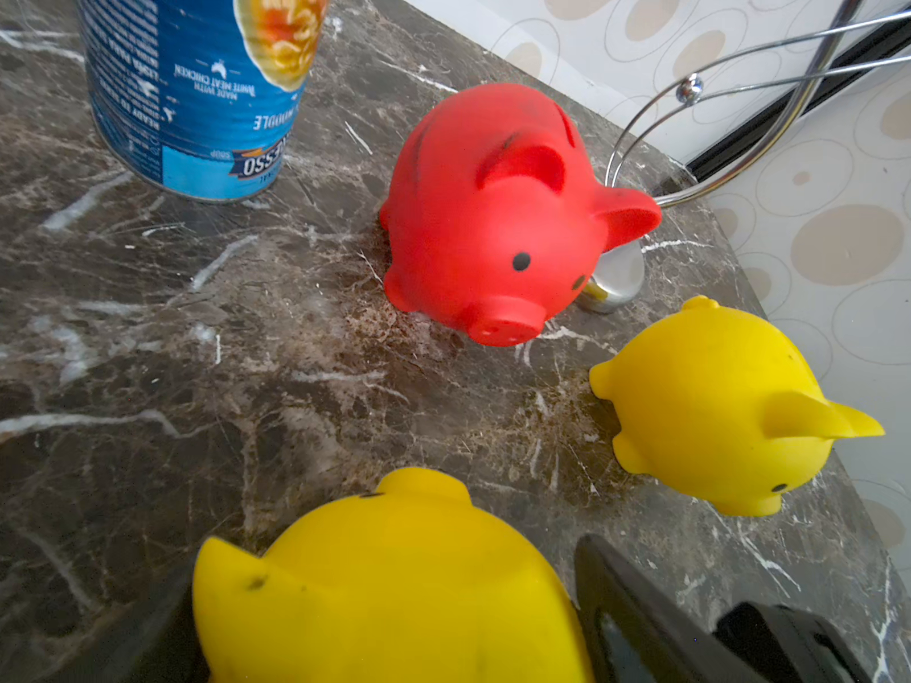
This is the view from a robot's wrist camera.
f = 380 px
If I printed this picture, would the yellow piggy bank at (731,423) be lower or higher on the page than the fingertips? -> The yellow piggy bank at (731,423) is higher in the picture.
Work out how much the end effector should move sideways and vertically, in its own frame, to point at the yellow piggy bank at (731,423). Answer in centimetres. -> Go 17.8 centimetres right and 4.1 centimetres down.
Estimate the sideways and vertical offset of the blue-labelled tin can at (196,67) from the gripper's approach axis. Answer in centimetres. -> Go 6.8 centimetres left and 10.7 centimetres up.
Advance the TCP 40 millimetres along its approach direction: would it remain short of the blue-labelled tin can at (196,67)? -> yep
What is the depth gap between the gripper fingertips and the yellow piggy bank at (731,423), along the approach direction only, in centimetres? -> Estimated 10.1 centimetres.
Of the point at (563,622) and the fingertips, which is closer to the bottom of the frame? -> The point at (563,622) is nearer the bottom of the frame than the fingertips.
